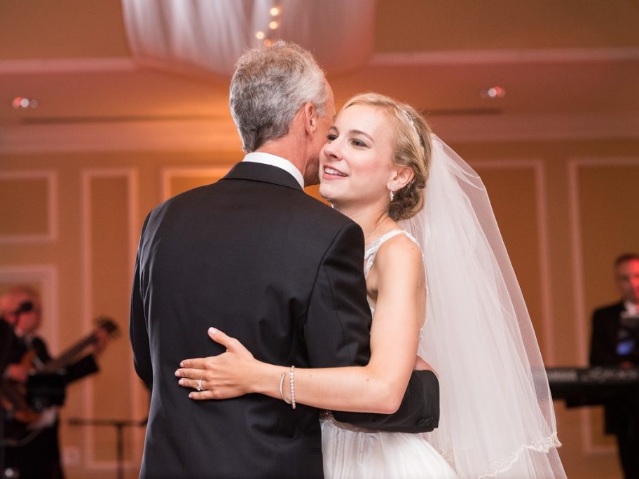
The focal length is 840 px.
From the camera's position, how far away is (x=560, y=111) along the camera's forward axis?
802cm

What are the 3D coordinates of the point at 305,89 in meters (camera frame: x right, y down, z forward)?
(-0.03, -0.36, 2.01)

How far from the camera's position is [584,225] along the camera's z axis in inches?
321

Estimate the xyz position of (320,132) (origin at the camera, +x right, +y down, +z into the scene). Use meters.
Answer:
(0.00, -0.27, 2.11)

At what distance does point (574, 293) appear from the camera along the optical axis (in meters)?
8.07

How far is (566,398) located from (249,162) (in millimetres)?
4180

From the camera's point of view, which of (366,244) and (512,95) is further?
(512,95)

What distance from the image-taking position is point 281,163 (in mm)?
1995

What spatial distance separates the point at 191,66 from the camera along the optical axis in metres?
5.37

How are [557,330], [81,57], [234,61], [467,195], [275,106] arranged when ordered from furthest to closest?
[557,330] > [81,57] > [234,61] > [467,195] > [275,106]

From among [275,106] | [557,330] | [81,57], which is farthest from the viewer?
[557,330]

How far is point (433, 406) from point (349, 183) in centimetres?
66

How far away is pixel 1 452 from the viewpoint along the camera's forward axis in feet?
20.9

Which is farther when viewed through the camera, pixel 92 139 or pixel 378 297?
pixel 92 139

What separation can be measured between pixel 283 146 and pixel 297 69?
0.60ft

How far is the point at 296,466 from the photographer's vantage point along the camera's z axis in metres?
1.85

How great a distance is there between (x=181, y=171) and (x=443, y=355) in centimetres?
616

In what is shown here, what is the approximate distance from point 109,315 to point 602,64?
195 inches

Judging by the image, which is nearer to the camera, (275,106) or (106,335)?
(275,106)

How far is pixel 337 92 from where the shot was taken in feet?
22.7

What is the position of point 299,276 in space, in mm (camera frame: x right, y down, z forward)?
(-43, 80, 1813)

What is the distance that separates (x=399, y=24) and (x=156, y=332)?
169 inches

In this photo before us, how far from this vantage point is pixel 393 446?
2.23 meters
